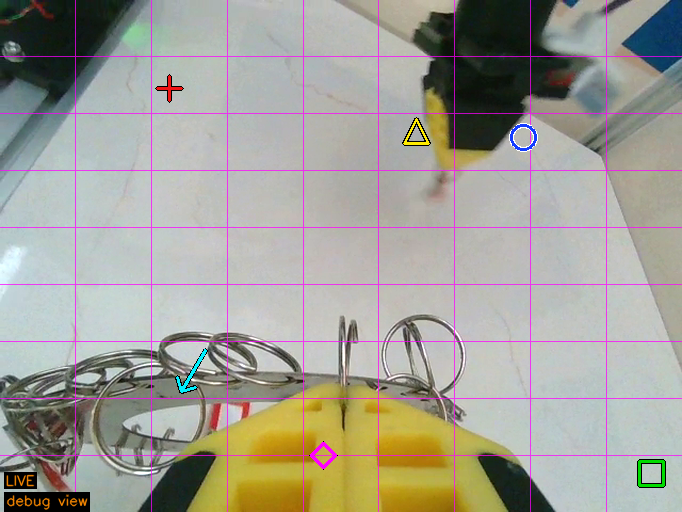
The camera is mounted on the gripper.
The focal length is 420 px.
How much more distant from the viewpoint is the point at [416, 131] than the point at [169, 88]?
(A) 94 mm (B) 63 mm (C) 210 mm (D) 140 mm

D

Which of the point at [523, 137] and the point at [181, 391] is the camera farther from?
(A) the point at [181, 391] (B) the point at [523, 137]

B

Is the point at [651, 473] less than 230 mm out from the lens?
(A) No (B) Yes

A

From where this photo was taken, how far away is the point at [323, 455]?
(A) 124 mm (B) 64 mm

B

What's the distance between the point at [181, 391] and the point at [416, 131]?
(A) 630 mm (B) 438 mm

B

